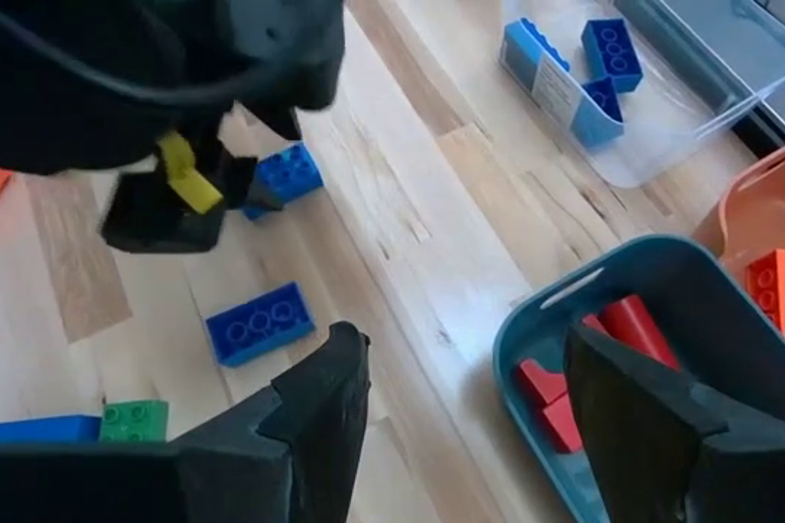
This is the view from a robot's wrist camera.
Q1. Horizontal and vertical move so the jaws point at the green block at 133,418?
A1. 18.7 centimetres left, 13.4 centimetres down

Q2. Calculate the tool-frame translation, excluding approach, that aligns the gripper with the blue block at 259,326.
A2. 11.7 centimetres left, 9.3 centimetres down

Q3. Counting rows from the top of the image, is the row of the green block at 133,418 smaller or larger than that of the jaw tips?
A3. larger

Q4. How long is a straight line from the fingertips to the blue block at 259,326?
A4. roughly 24.0 centimetres

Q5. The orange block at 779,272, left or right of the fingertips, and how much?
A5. 22.8 centimetres right

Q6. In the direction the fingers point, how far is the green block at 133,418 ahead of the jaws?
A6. roughly 14.3 centimetres

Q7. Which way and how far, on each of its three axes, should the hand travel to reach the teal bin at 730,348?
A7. 17.5 centimetres right, 8.8 centimetres down, 15.1 centimetres forward

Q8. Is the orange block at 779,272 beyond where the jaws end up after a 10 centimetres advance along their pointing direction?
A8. yes

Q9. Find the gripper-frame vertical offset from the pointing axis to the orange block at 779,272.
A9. 5.7 centimetres down

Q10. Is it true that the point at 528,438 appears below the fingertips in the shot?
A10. yes

